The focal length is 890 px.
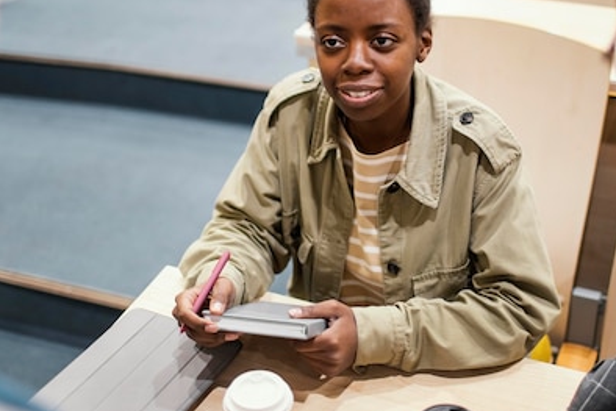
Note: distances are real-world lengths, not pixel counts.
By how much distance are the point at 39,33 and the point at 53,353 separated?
136 cm

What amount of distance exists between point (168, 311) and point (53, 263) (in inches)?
47.7

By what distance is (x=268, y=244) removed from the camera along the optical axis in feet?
4.56

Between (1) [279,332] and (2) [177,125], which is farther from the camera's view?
(2) [177,125]

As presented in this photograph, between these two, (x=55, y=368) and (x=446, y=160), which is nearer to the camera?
(x=446, y=160)

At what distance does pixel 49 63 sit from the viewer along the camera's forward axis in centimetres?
308

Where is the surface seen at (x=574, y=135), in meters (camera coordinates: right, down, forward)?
(0.48, -0.13, 1.58)

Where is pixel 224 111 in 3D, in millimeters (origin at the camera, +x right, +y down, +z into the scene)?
(-273, -307, 2947)

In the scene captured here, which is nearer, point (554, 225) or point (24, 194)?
point (554, 225)

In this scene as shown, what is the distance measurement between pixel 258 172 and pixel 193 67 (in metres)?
1.64

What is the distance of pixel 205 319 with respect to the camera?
114cm

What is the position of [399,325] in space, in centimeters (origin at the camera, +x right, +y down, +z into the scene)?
(12, 16, 115)

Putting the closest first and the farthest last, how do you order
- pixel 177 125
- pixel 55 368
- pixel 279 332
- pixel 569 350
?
1. pixel 279 332
2. pixel 569 350
3. pixel 55 368
4. pixel 177 125

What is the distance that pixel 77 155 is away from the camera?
9.38ft

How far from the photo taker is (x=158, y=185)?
8.76 feet

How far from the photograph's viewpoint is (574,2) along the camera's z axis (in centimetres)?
209

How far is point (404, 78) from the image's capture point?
4.04 feet

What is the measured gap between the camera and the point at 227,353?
1.19 m

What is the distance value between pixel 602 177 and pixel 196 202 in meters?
1.18

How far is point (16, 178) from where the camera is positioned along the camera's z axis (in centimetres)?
275

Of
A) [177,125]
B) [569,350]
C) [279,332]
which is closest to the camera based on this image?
[279,332]

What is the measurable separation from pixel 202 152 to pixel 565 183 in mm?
1462

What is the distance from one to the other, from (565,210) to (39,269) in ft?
4.61
